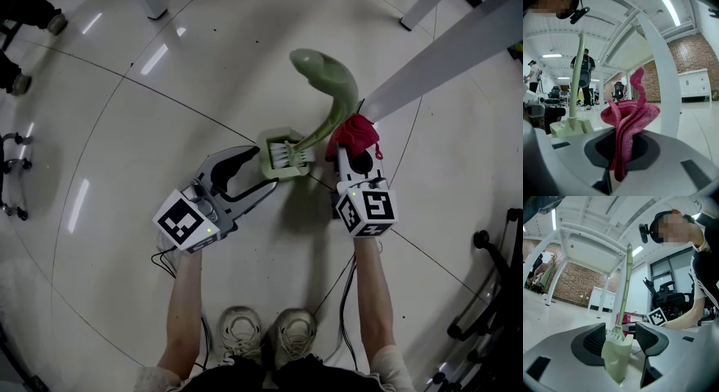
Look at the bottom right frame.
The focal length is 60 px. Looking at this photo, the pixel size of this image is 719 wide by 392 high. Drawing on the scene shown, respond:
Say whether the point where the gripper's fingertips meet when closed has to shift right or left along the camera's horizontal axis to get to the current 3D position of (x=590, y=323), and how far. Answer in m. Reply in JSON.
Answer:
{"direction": "left", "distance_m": 0.292}

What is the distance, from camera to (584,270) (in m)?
2.145

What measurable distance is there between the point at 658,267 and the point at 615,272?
2.197 meters

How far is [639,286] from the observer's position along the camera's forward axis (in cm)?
263.1

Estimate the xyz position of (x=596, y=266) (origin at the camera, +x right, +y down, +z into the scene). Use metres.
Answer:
(-0.363, -0.411, 0.782)

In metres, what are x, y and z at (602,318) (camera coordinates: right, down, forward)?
(-0.283, 0.367, 0.825)

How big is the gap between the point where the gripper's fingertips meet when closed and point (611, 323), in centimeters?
29.9

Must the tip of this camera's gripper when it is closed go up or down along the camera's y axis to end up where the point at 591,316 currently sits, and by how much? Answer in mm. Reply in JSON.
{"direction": "down", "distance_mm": 272}

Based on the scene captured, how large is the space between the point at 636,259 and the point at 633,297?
2112mm

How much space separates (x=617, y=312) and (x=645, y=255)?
10.591ft

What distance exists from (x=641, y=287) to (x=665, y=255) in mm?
1853

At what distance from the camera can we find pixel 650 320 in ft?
0.601

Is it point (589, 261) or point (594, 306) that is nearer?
point (589, 261)

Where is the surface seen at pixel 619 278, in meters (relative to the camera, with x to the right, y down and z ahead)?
(-0.011, -0.129, 0.460)

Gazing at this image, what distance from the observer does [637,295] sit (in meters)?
2.596

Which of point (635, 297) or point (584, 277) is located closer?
point (584, 277)

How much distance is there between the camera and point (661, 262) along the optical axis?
7.342 feet

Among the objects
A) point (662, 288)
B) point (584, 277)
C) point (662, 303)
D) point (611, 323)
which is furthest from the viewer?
point (584, 277)

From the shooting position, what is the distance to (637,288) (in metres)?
2.726

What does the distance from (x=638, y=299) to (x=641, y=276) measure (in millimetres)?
1135

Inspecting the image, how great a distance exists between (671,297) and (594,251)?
1112 millimetres

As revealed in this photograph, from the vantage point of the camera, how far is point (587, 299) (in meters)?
2.098

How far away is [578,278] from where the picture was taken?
6.521 feet

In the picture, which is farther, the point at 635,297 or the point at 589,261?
the point at 635,297

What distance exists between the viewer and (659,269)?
2.301 m

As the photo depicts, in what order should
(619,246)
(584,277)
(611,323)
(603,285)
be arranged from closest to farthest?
1. (611,323)
2. (619,246)
3. (584,277)
4. (603,285)

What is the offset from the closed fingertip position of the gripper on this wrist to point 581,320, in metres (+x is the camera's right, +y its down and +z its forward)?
(-0.376, 0.199, 0.339)
